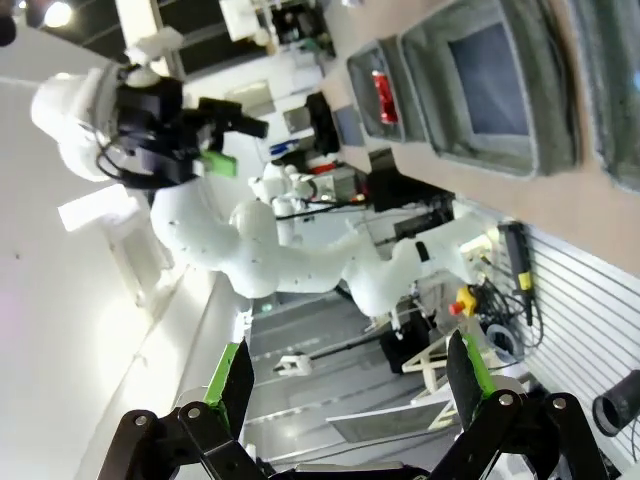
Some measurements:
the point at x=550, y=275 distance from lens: 676 mm
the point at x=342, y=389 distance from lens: 3875 mm
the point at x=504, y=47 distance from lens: 384 mm
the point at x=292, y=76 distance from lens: 5895 mm
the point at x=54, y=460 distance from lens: 1190 mm
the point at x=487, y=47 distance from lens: 418 mm
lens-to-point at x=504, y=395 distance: 94 mm
